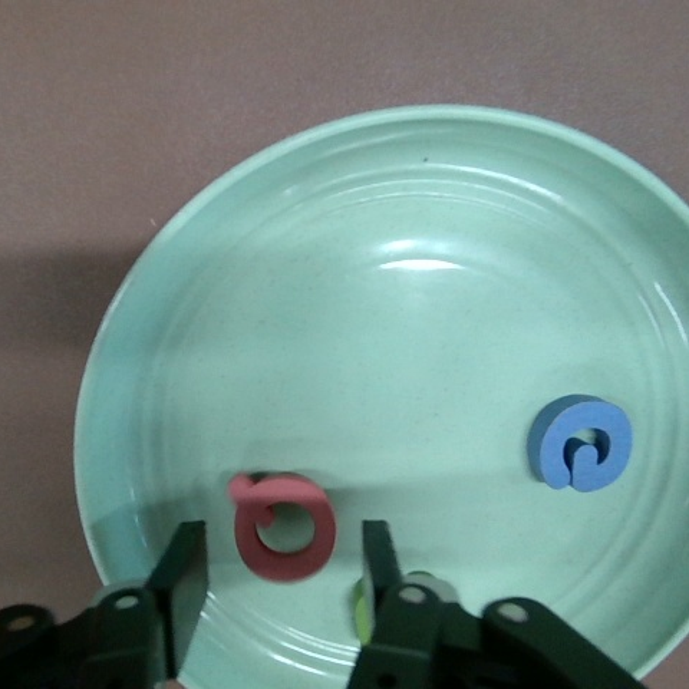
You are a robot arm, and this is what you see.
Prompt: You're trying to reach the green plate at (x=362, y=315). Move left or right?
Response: right

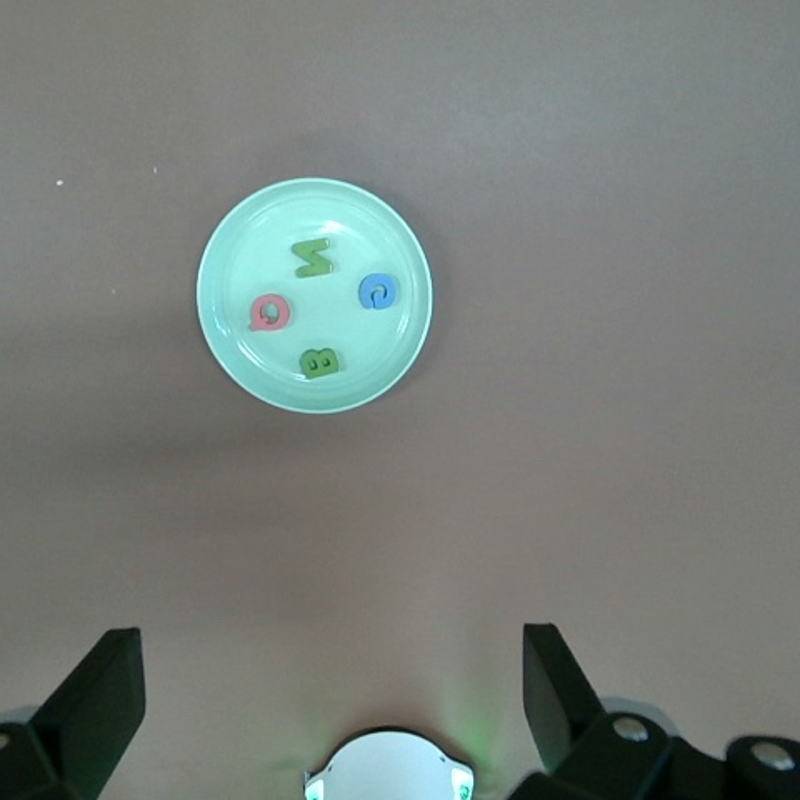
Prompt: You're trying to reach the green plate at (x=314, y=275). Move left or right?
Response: left

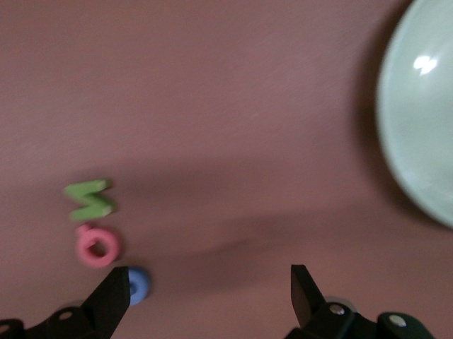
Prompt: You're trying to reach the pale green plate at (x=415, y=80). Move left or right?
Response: right

